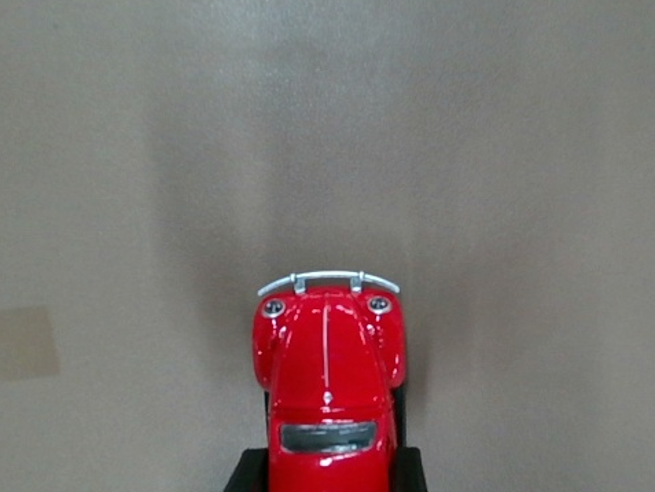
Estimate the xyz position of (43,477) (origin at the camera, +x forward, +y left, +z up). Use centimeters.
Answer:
(17.8, 9.4, -7.7)

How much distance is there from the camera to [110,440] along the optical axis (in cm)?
17.6

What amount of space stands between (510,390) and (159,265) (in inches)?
4.72

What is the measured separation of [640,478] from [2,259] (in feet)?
0.73

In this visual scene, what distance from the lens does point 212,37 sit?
16.6 cm

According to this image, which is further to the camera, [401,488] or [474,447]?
[474,447]

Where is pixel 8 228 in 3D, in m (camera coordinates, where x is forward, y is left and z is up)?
(0.173, 0.099, 0.005)

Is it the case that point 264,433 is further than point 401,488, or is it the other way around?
point 264,433

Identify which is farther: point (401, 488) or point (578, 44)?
point (578, 44)

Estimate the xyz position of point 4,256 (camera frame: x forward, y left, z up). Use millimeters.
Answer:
(174, 101, -3)

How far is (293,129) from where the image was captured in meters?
0.17

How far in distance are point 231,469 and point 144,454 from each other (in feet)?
0.10

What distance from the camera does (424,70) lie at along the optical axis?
0.16 meters

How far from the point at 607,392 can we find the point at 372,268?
8.9cm

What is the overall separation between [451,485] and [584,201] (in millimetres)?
103

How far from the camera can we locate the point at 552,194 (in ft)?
0.54

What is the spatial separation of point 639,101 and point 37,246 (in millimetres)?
193

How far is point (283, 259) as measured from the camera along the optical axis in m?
0.17

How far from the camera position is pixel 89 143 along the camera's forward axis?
170mm

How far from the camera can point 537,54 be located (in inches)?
6.35

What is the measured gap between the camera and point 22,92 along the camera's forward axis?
0.556ft
